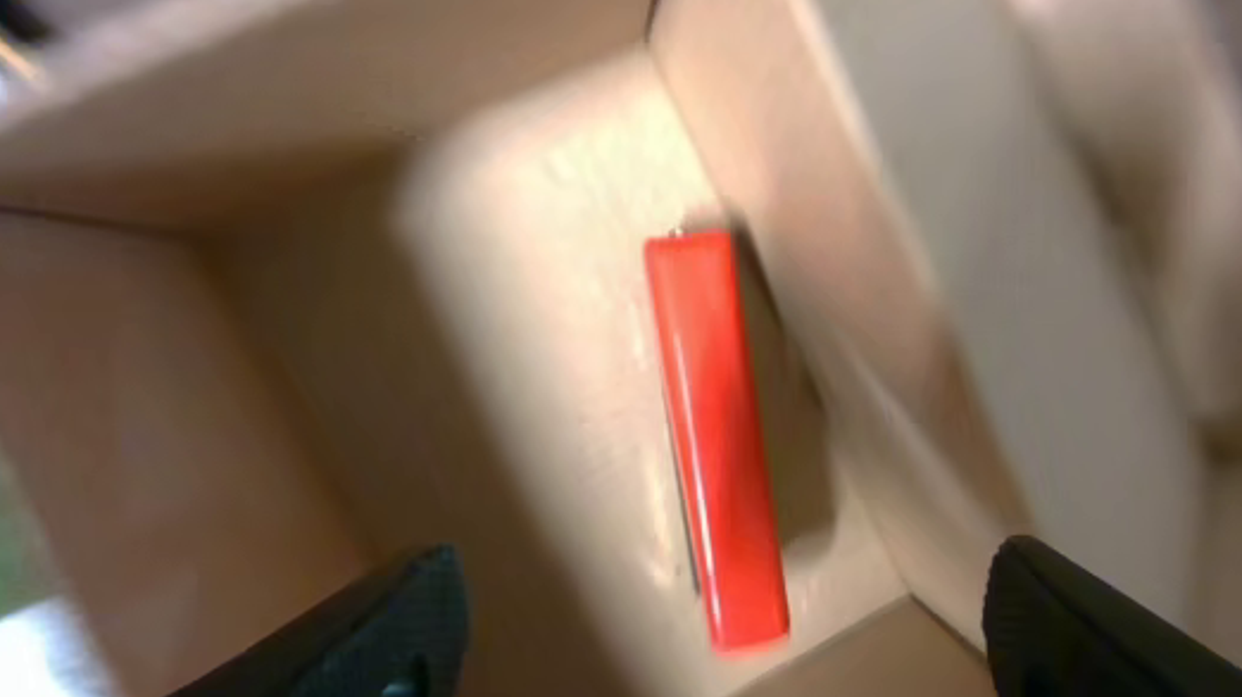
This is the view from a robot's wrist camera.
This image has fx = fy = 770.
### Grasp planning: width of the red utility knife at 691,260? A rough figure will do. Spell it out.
two centimetres

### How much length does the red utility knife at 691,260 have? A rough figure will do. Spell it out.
ten centimetres

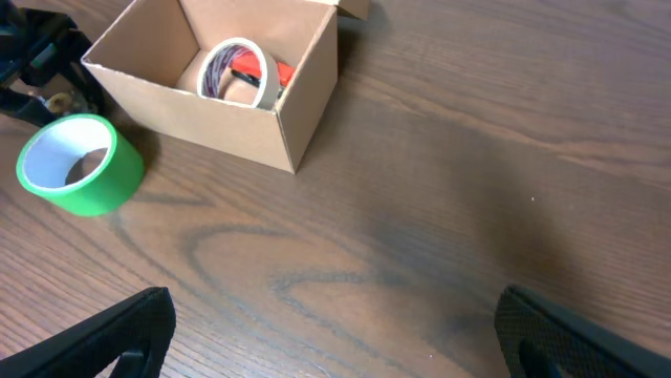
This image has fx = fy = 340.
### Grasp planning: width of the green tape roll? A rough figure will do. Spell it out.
ten centimetres

